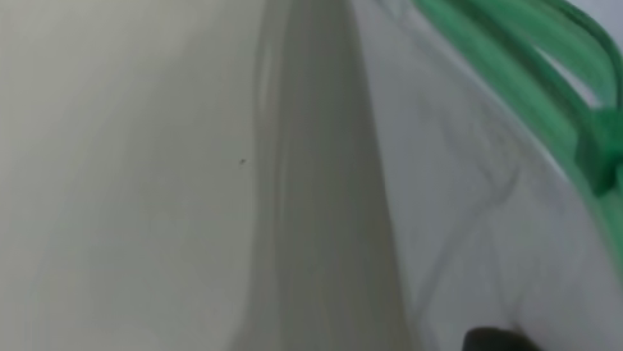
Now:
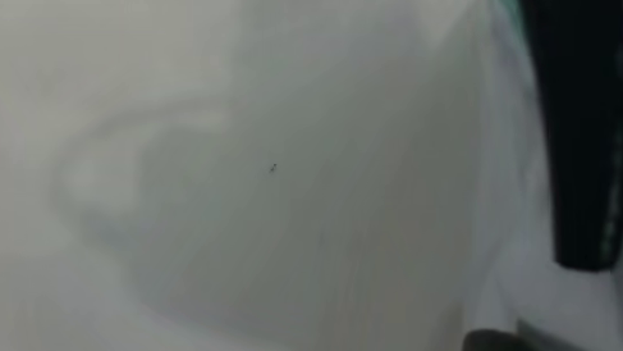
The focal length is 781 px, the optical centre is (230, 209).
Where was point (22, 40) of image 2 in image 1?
out of view
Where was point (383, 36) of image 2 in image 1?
out of view
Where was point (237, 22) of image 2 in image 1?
out of view
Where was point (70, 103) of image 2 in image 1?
out of view
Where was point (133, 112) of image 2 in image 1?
out of view
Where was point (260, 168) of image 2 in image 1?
out of view
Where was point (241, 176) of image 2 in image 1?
out of view
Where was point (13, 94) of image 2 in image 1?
out of view
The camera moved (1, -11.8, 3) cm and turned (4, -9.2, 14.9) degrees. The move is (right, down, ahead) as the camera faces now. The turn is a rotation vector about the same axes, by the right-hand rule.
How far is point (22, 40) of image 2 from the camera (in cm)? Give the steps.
In image 1: out of view, so can't triangulate
Estimated depth ≈ 31.3 cm
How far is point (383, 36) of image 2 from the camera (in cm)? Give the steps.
In image 1: out of view, so can't triangulate
Estimated depth ≈ 30.4 cm
